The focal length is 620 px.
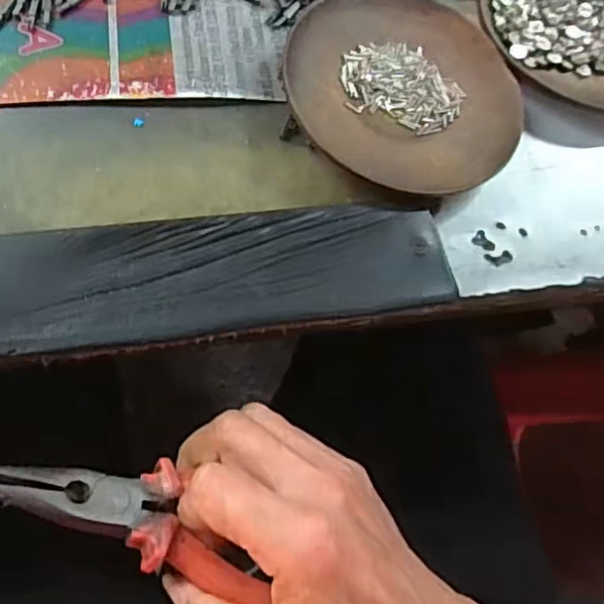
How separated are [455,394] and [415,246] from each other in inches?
12.03

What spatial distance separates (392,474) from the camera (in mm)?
608

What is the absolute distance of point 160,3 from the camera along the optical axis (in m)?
0.297

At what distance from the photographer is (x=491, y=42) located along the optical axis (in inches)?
12.72

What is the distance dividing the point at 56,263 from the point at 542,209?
8.91 inches

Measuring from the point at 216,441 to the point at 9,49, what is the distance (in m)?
0.210

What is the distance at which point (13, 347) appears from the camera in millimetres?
232

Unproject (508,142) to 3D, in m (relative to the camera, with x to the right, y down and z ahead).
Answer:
(0.094, -0.077, 0.305)

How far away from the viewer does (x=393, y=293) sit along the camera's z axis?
0.909 feet

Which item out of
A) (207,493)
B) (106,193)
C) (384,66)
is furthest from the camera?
(384,66)

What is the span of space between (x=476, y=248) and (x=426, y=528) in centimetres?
35.5

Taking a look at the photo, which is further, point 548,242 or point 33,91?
point 548,242

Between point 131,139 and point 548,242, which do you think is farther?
point 548,242

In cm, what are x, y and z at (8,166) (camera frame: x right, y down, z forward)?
(-13.3, -6.1, 25.7)

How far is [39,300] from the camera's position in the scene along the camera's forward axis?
23.8 centimetres

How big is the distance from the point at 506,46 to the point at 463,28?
0.076 feet

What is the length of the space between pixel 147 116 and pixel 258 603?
20.6 cm

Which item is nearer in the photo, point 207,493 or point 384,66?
point 207,493

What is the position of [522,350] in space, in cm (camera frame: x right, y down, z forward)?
(31.4, 6.1, 102.2)

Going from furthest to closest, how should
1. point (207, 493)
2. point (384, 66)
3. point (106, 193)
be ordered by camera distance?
point (384, 66)
point (106, 193)
point (207, 493)

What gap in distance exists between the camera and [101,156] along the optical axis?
10.62 inches

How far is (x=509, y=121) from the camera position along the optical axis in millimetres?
307

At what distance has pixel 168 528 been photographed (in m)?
0.246
